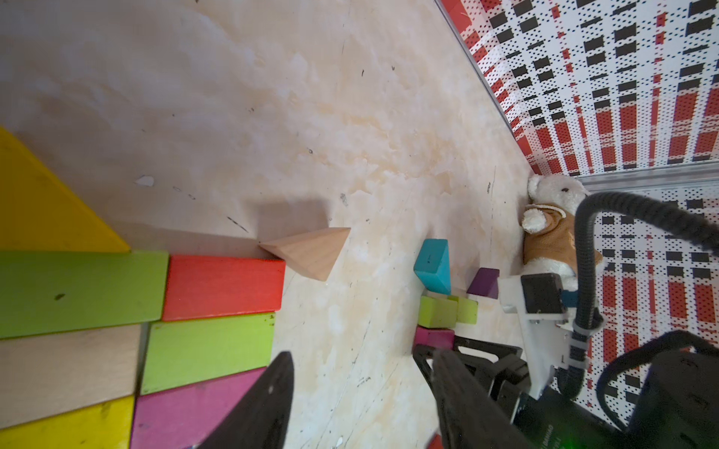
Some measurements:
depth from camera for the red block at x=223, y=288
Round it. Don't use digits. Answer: Five inches.
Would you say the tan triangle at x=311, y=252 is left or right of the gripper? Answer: Left.
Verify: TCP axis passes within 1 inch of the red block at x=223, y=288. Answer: No.
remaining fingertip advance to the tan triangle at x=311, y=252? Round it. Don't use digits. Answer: Three inches.
